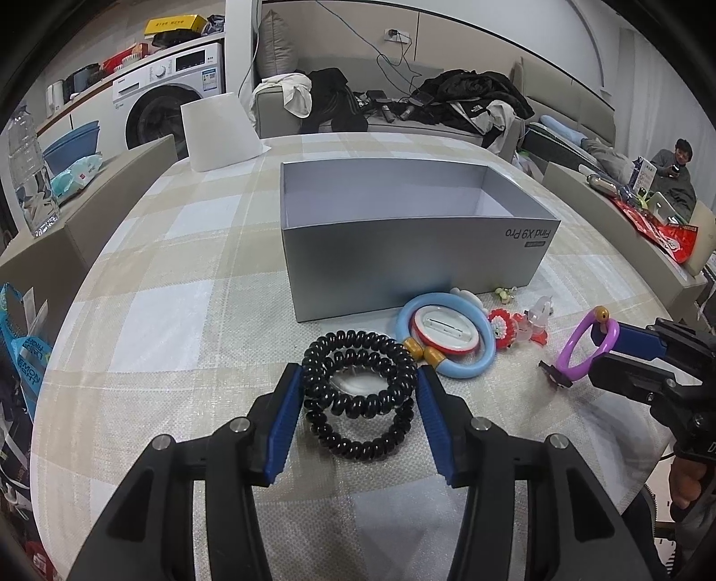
(1) Is it more than 7 cm from the camera to the open grey phone box seen at [403, 250]?
Solution: Yes.
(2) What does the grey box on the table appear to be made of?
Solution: Cardboard
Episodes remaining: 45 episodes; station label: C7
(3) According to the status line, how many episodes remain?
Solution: 45 episodes
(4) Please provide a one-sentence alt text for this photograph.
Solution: A gripper holds black coiled hair ties above a checked tablecloth, near an open grey box and several colourful small items.
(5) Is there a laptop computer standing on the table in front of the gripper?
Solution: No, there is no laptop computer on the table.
